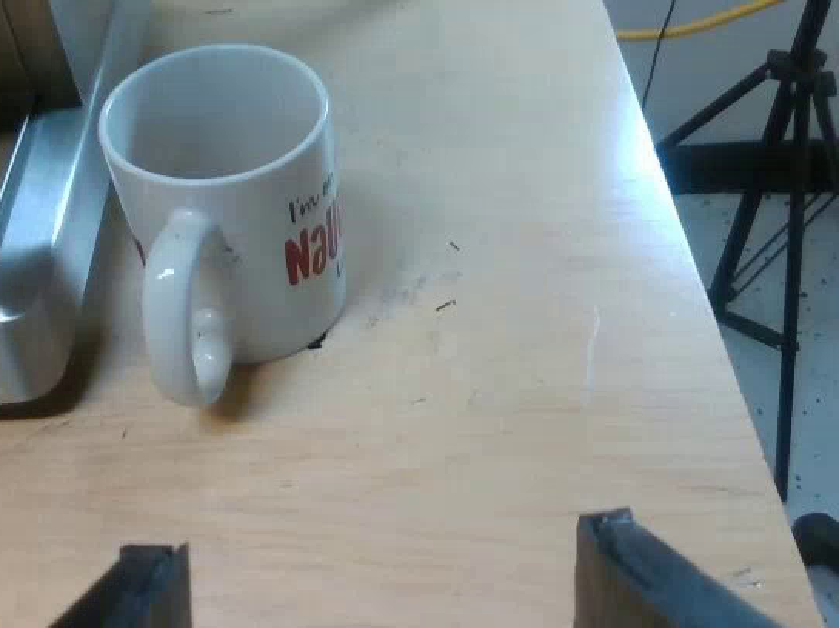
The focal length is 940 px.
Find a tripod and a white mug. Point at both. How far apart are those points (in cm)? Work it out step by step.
Tripod: pixel (795, 200), depth ≈ 116.5 cm
White mug: pixel (231, 208), depth ≈ 31.5 cm
Offset in the image plane ≈ 60.1 cm
Depth offset = 116.5 - 31.5 = 85.0 cm
Distance = √(offset in the image plane² + depth offset²) = √(60.1² + 85.0²) = 104.1 cm
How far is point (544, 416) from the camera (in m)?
0.358
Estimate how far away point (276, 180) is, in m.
0.316
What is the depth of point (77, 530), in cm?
33.5
